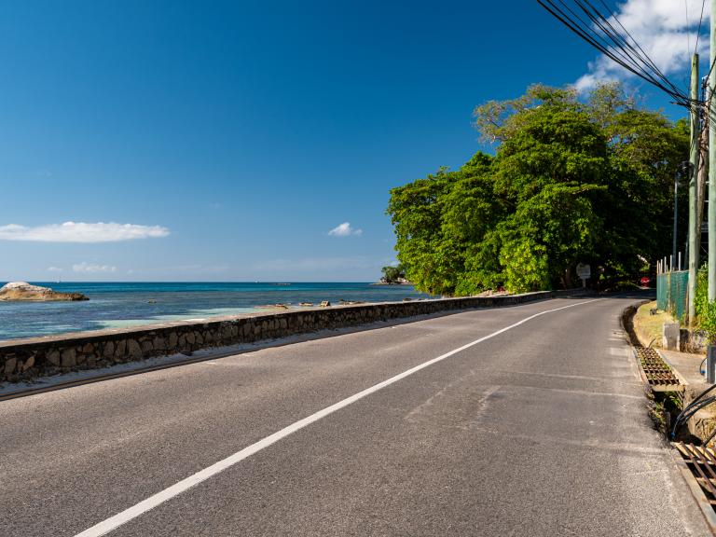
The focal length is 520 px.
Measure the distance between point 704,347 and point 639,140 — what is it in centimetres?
4725

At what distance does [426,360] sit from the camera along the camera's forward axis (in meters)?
9.78

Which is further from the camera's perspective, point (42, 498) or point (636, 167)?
point (636, 167)

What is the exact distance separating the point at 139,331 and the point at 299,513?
6764 millimetres

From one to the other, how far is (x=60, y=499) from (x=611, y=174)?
47.7m

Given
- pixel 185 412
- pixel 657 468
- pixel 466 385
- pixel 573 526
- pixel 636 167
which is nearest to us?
pixel 573 526

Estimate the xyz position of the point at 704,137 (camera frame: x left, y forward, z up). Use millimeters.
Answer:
(-10699, 15675, 4044)

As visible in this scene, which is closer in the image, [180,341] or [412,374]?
[412,374]

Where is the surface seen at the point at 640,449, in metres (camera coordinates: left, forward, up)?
(-2.68, 4.82, -1.71)

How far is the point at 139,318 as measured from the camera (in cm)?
3928

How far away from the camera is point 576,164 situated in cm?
4044

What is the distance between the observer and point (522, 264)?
130ft

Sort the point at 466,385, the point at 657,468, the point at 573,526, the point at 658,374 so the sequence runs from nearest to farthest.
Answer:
the point at 573,526 → the point at 657,468 → the point at 466,385 → the point at 658,374

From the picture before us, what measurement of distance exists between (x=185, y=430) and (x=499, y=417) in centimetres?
339

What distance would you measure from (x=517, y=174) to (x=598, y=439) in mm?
40473

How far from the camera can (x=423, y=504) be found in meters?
3.57

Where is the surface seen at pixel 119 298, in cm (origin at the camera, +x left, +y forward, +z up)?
(3612, 7979, -460)

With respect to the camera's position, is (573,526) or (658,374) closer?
(573,526)

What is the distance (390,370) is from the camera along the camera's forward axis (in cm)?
865

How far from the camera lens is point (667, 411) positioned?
6979 millimetres

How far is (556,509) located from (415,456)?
1330mm

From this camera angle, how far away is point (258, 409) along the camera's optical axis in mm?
6005

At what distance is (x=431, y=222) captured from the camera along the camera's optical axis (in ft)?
170
